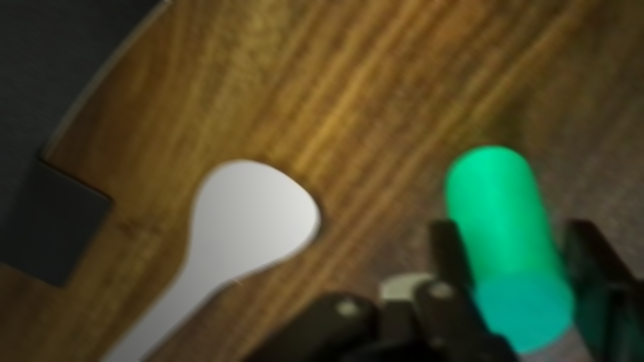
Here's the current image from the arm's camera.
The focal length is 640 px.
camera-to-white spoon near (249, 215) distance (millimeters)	210
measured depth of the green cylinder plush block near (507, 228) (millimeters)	164
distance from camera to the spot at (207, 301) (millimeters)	245
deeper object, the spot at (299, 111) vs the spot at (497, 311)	spot at (299, 111)
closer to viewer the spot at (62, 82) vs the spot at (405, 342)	spot at (405, 342)
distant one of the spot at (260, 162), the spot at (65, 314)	spot at (65, 314)
